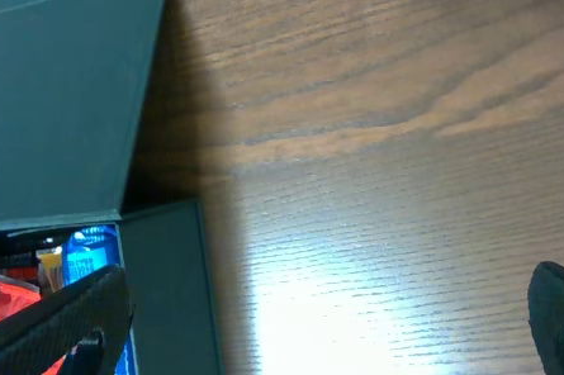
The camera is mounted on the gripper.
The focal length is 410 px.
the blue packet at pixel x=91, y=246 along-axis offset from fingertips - 4.2 inches
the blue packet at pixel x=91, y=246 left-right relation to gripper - left
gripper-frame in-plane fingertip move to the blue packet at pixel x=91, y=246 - 5.0 inches left, 2.8 inches down
